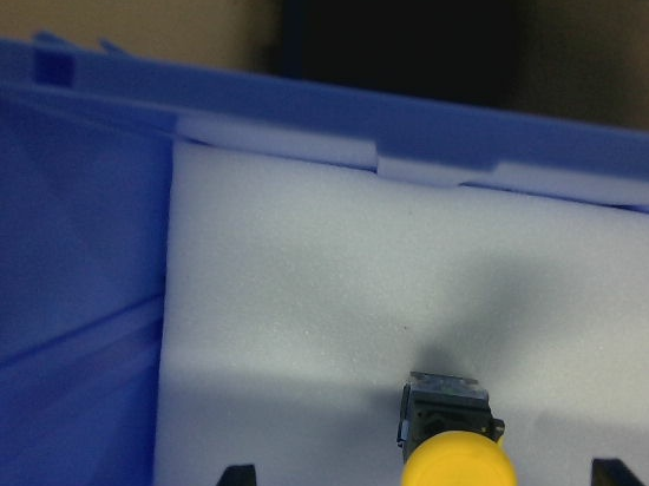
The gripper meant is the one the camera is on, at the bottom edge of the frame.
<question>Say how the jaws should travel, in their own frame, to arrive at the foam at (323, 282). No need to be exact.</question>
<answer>4 cm left; 5 cm up; 10 cm forward.</answer>
